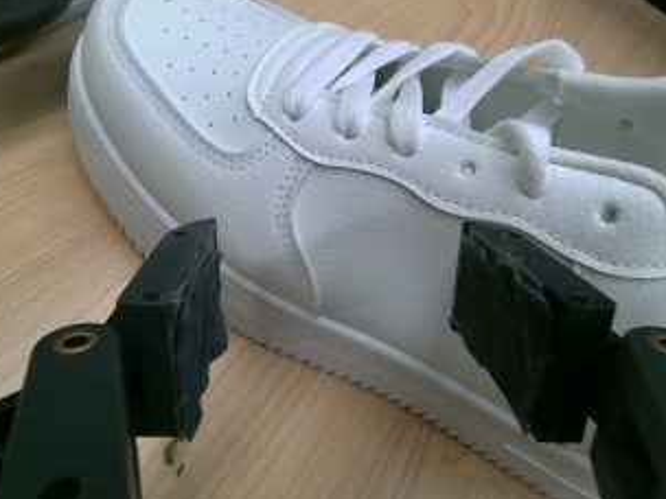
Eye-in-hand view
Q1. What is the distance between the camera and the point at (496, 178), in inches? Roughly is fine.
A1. 5

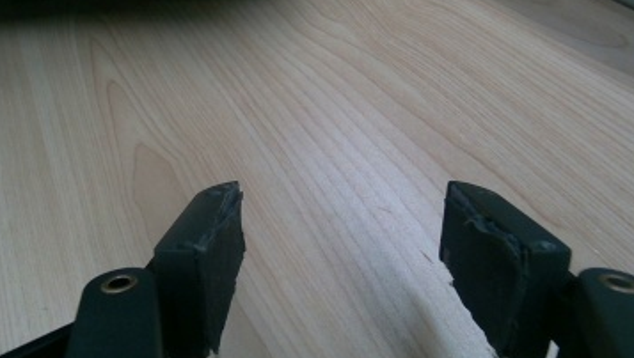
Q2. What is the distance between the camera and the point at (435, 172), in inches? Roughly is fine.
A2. 6

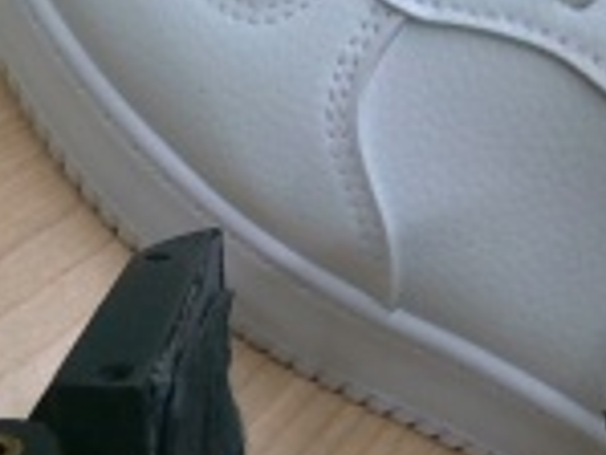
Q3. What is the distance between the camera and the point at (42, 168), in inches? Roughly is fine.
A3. 7

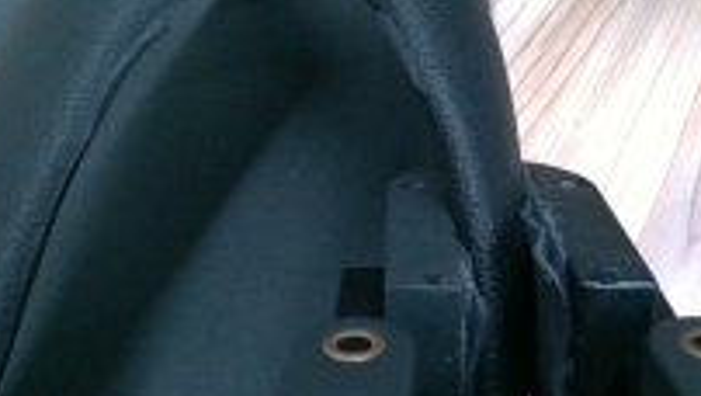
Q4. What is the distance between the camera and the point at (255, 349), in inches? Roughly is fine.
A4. 4

